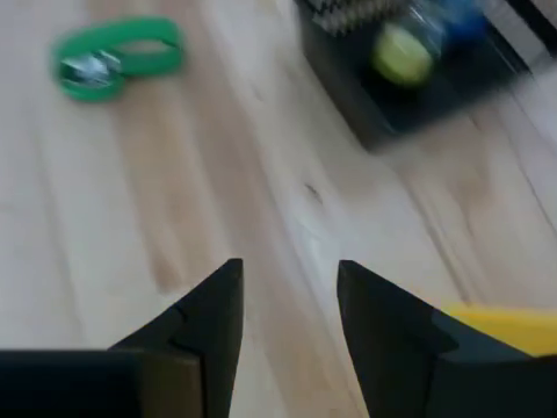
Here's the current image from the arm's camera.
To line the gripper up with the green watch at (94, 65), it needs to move 10.9 centimeters left.
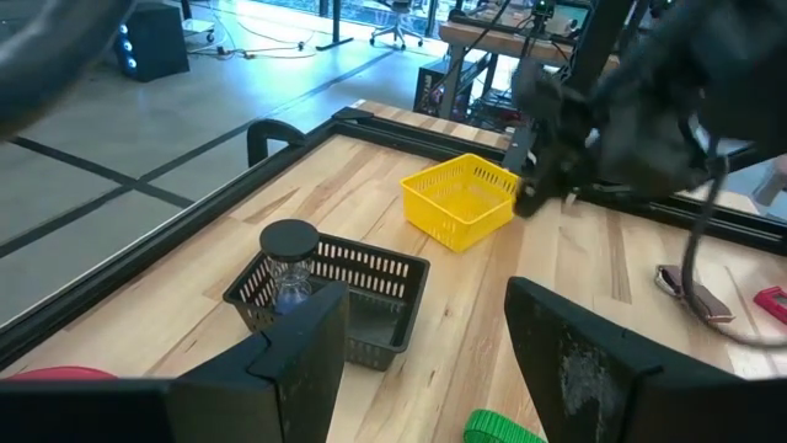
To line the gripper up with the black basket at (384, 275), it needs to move 2.3 centimeters left.
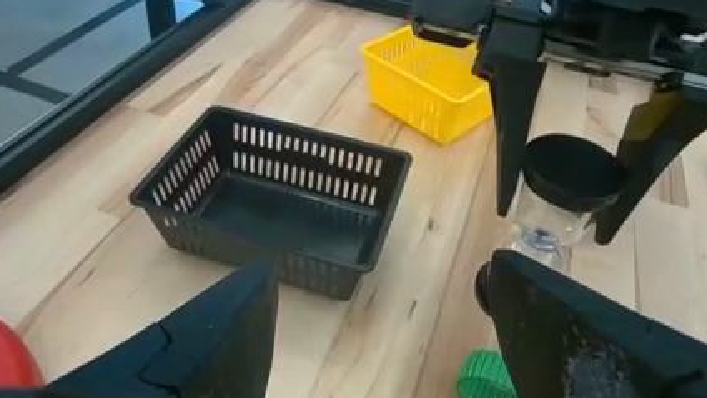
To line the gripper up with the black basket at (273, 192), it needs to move 6.3 centimeters left.
